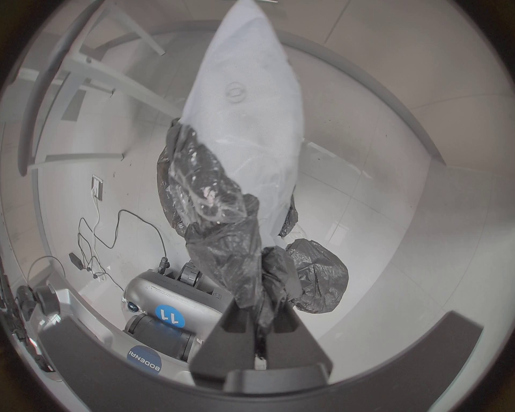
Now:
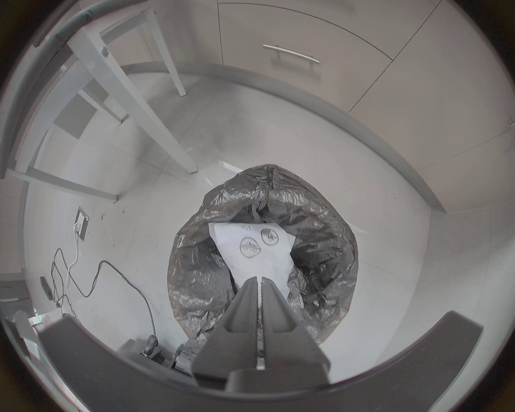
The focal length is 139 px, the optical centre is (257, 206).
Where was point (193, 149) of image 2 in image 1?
[178, 99]
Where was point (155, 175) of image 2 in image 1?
[151, 128]
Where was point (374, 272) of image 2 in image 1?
[357, 205]
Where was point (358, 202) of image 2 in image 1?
[340, 134]
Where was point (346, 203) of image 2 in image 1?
[326, 134]
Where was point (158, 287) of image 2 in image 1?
[166, 219]
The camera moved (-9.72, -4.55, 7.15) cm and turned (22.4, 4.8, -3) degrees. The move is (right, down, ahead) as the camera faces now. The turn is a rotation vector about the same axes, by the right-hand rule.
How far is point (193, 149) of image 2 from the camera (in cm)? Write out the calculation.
Match in image 1: (178, 99)
Lens distortion: too large to triangulate
Estimated depth ≈ 40.9 cm
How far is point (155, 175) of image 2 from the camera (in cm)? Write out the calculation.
Match in image 1: (151, 128)
Lens distortion: too large to triangulate
Estimated depth ≈ 38.8 cm
